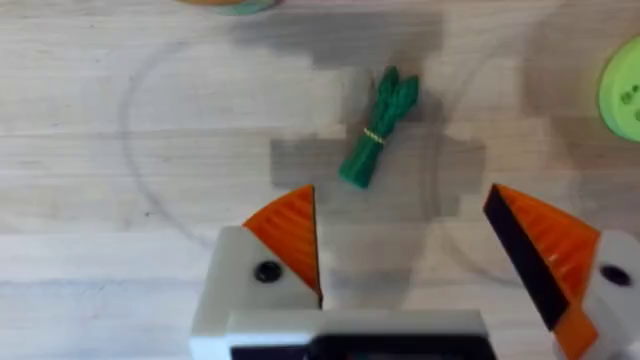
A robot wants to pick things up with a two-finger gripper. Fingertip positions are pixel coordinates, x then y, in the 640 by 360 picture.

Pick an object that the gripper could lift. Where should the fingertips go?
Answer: [[354, 118], [398, 139]]

